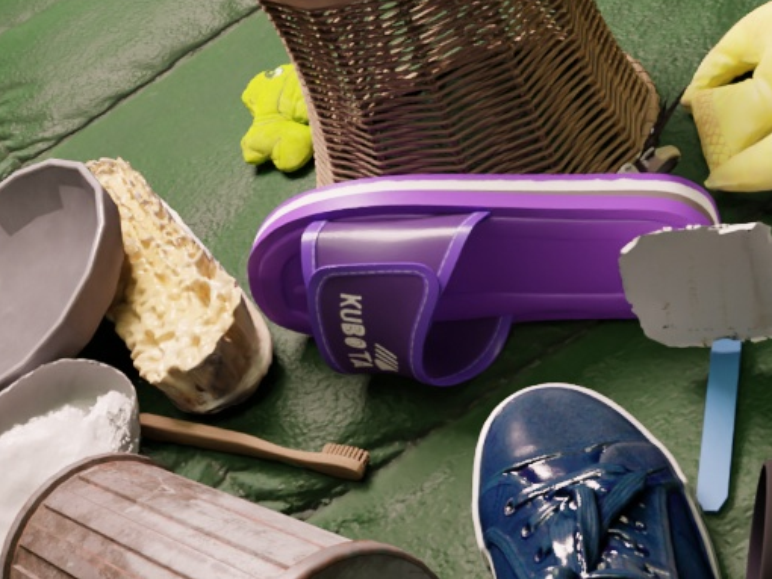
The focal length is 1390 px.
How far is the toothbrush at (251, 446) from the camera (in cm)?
80.7
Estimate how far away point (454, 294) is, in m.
0.712
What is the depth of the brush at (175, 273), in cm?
91.1
